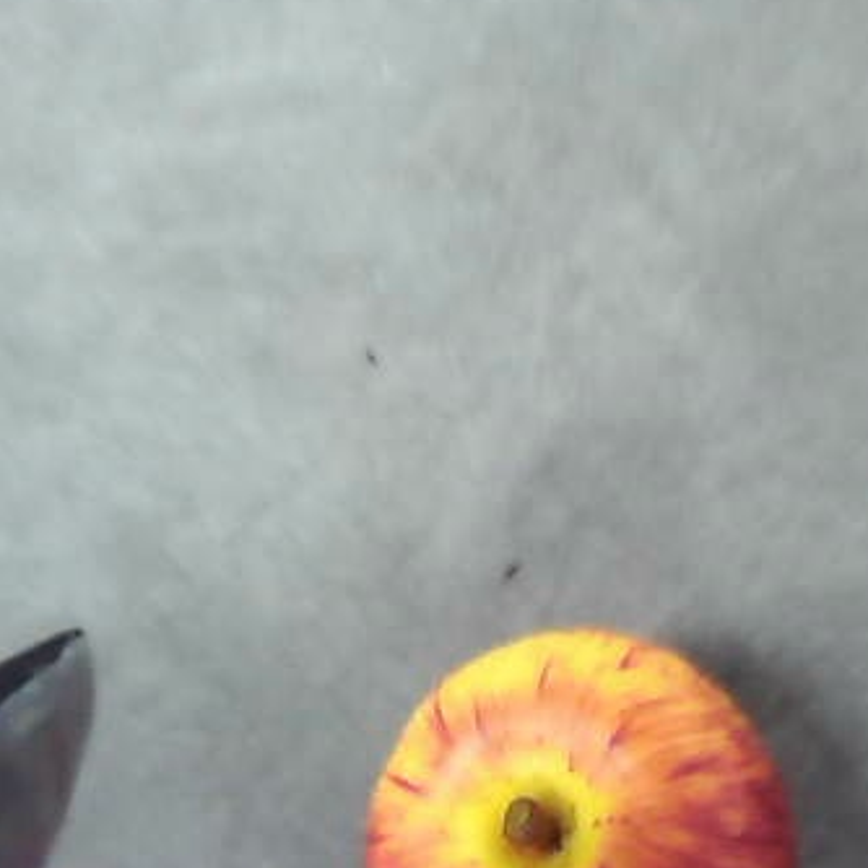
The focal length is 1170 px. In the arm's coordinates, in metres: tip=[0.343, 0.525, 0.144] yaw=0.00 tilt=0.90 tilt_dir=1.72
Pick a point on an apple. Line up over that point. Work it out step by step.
Apple: at (580, 814)
Where the gripper would land: (566, 772)
Error right in the image ≈ 0.002 m
Error up in the image ≈ -0.006 m
Image right, in the arm's axes = (cos(yaw), sin(yaw)) = (cos(0.00), sin(0.00)) = (1.000, 0.000)
Image up, in the arm's axes = (-sin(yaw), cos(yaw)) = (0.000, 1.000)
Move = error right × image right + error up × image up = 0.002 × (1.000, 0.000) + (-0.006) × (0.000, 1.000) = (0.002, -0.006) m
Goal = tip + move = (0.343, 0.525) + (0.002, -0.006) = (0.345, 0.519) m
Distance to move = √(0.002² + (-0.006)²) = 0.006 m
Lined up before moving (within 0.02 m)? 0.006 < 0.02, so yes
